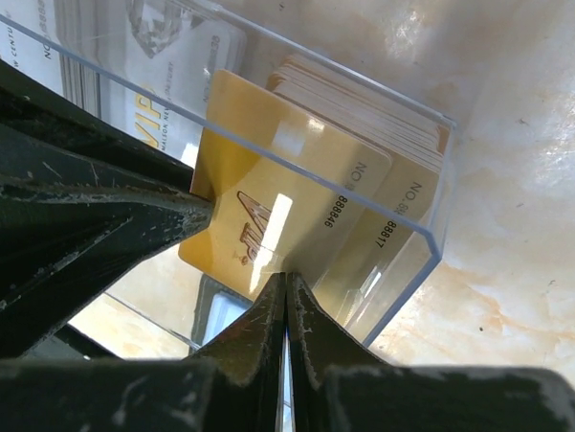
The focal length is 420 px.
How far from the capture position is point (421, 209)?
11.3cm

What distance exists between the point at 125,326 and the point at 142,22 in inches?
9.16

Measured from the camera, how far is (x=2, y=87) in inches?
3.54

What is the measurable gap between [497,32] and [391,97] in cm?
3.4

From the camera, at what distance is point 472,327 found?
0.172 metres

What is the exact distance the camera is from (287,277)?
0.134m

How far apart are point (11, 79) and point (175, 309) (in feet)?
0.635

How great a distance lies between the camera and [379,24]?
0.123 meters

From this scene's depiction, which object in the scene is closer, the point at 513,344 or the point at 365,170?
the point at 365,170

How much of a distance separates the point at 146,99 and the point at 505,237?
0.144m

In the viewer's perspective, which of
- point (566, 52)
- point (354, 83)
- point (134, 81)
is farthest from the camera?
point (134, 81)

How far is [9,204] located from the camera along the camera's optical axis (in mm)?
86

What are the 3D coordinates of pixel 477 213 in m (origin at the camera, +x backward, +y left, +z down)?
(-0.142, -0.067, -0.001)

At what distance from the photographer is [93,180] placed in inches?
3.73

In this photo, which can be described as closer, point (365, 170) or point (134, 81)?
point (365, 170)

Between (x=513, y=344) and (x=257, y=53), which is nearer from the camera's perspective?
(x=257, y=53)

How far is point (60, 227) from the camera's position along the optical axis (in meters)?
0.101

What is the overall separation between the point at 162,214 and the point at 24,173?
46mm

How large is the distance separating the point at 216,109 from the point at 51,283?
0.065 meters

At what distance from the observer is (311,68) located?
13.1cm

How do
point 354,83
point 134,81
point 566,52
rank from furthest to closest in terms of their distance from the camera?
1. point 134,81
2. point 354,83
3. point 566,52

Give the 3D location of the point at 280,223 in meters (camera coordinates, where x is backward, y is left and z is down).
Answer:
(-0.133, 0.002, 0.003)

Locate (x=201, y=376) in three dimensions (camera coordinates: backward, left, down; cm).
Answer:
(-3.3, 0.7, 1.3)
